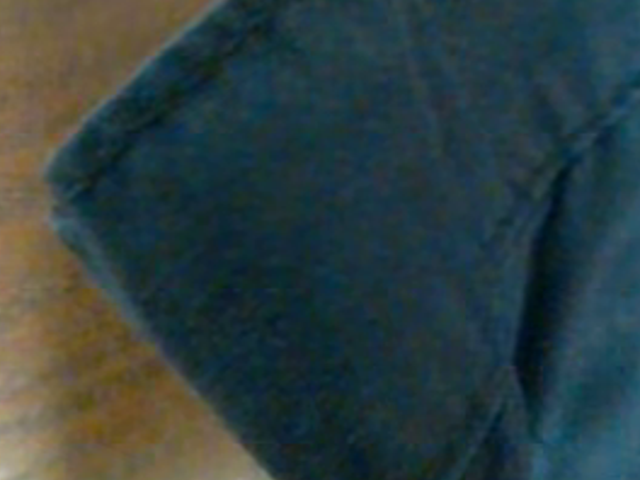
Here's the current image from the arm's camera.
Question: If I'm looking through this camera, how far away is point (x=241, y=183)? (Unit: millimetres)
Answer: 121 mm.

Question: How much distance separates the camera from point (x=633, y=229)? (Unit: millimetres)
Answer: 130 mm.

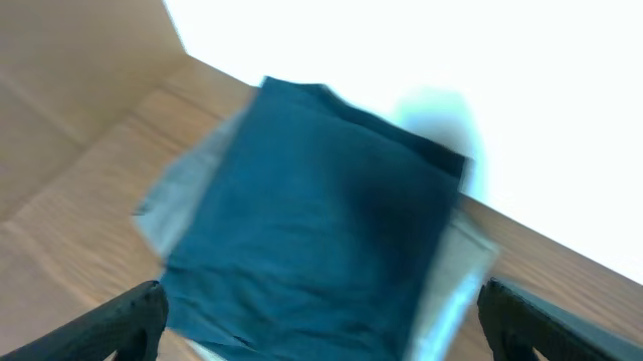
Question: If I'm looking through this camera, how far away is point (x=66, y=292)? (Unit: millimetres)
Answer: 368 mm.

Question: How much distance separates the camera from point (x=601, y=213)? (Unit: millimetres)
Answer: 312 mm.

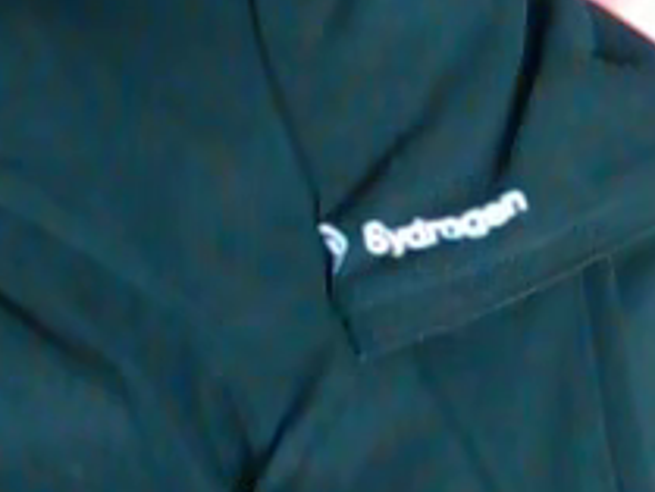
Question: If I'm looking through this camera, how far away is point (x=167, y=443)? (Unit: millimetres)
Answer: 295 mm.

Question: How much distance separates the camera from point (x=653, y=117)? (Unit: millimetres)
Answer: 342 mm.

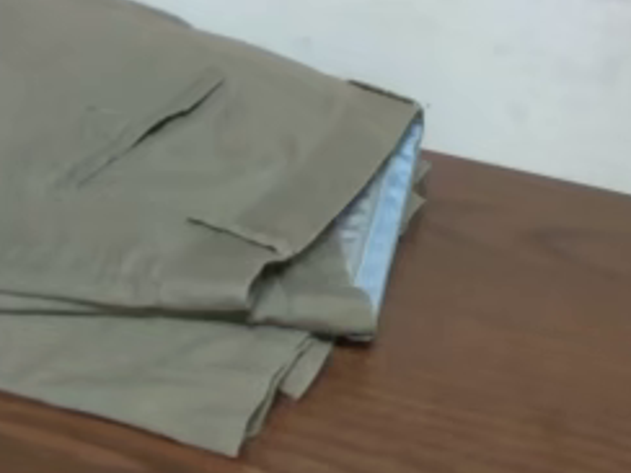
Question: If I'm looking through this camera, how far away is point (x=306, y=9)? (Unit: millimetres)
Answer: 583 mm.

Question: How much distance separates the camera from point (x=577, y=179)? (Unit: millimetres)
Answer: 593 mm.

